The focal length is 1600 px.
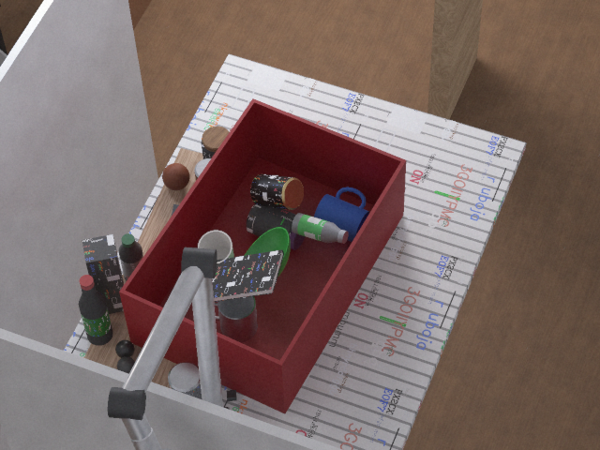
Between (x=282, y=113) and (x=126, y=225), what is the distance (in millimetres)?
1053

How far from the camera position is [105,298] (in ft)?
11.896

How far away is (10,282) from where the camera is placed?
3959 mm

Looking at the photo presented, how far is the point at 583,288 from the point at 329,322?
1323 millimetres

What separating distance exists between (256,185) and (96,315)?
0.485 m

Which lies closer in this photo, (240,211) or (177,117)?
(240,211)

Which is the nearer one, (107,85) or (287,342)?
(287,342)

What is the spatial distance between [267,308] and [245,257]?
0.201m

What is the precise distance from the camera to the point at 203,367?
10.613 ft

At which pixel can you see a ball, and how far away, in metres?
(175,176), 3.824 metres

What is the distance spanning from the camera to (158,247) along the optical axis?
354.3 cm

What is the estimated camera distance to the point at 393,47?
5.184 metres

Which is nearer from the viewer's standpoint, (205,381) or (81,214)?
(205,381)

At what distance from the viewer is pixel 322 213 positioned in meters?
3.733

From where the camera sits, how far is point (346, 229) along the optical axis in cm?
371.8

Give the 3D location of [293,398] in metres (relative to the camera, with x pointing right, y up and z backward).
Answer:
(-0.014, -0.386, -3.544)

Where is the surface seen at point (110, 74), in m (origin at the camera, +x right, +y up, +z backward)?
(-0.495, 0.392, -4.161)

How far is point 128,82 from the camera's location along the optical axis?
4306 mm
